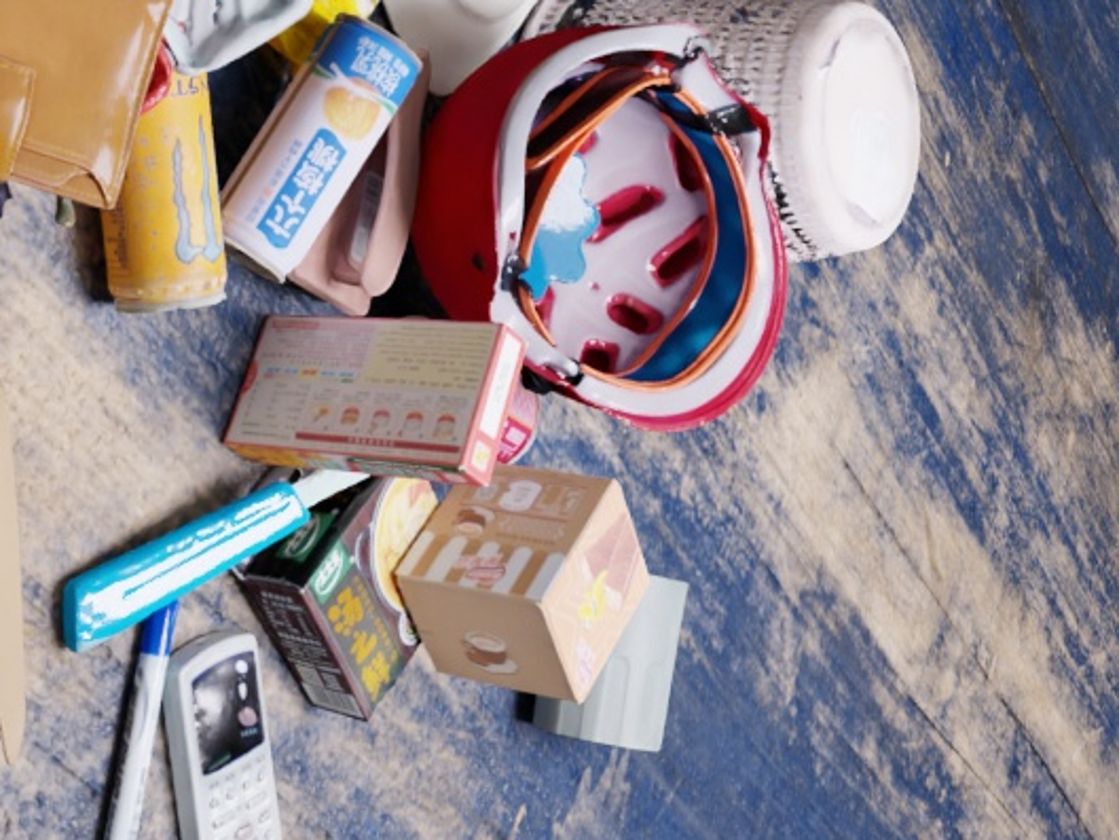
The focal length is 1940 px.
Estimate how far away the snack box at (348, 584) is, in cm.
104.6
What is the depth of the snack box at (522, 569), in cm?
104.9
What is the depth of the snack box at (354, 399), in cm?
97.7
